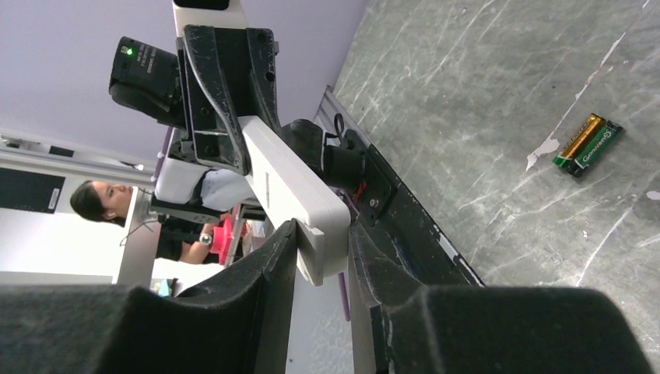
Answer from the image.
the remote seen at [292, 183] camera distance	0.153 m
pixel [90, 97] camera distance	0.653 m
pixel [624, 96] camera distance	0.230 m
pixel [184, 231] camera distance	1.459 m
